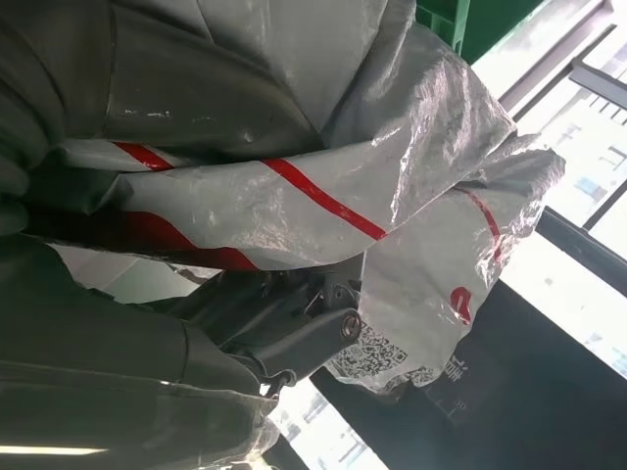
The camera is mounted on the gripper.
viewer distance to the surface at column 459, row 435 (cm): 24.8
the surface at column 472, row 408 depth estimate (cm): 25.2
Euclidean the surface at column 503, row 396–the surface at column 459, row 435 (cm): 3.5
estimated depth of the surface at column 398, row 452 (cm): 25.1
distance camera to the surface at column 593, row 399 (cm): 24.2
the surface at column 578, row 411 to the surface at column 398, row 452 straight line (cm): 10.8
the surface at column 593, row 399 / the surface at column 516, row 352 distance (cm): 4.8
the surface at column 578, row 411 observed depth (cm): 24.1
